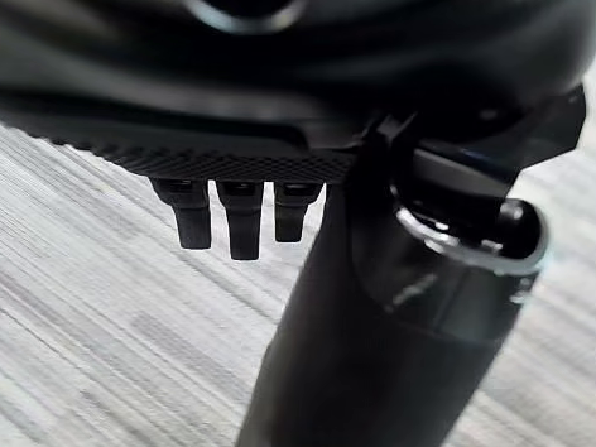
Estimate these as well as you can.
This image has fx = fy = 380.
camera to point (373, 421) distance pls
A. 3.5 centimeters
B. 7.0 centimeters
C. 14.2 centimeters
B. 7.0 centimeters

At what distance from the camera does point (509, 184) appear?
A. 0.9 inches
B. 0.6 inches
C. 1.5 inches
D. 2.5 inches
D. 2.5 inches

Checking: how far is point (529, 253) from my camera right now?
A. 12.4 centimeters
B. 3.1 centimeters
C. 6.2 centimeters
C. 6.2 centimeters

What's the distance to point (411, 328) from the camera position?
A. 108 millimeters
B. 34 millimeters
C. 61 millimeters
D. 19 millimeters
C. 61 millimeters

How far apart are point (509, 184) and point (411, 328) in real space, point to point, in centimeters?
2.8 centimeters

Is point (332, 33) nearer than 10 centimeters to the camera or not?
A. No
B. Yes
B. Yes

